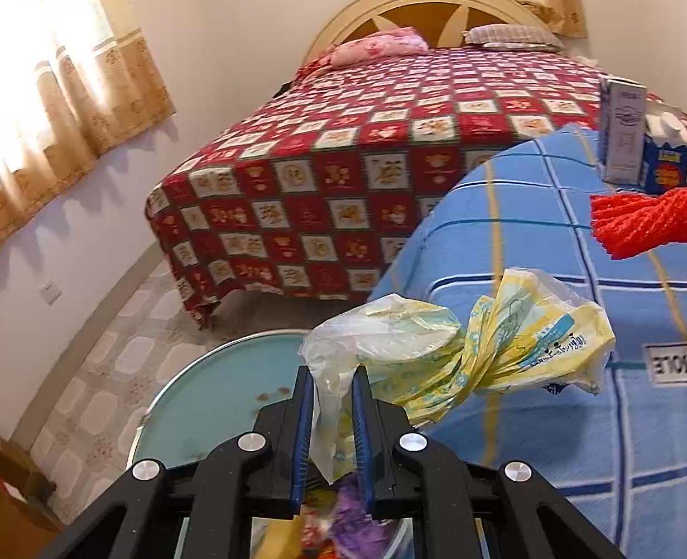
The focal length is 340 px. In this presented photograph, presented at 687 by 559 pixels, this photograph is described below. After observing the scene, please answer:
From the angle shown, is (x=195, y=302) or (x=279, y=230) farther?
(x=195, y=302)

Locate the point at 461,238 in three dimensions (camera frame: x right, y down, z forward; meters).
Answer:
(0.102, -0.036, 0.284)

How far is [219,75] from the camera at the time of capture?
2166 mm

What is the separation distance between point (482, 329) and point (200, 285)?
1034 mm

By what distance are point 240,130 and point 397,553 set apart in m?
1.108

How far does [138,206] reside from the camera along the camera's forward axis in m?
1.634

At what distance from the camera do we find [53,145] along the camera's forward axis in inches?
40.72

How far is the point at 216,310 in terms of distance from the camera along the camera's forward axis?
129.8 centimetres

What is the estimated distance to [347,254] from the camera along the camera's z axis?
2.701 ft

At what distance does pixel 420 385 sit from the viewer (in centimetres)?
12.0

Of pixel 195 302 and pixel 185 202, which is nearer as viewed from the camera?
pixel 185 202

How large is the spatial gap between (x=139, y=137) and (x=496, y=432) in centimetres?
209.1

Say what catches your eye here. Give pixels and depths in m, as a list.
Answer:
- round pale-green bin (197, 400): 0.271 m
- crumpled yellow-and-white plastic bag (470, 350): 0.123 m

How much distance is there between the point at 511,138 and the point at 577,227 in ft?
1.116

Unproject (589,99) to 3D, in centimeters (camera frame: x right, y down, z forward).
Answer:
(57.4, -42.4, 56.6)

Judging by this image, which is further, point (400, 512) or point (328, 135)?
point (328, 135)

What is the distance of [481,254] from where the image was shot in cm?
26.2

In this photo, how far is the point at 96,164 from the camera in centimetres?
125.1
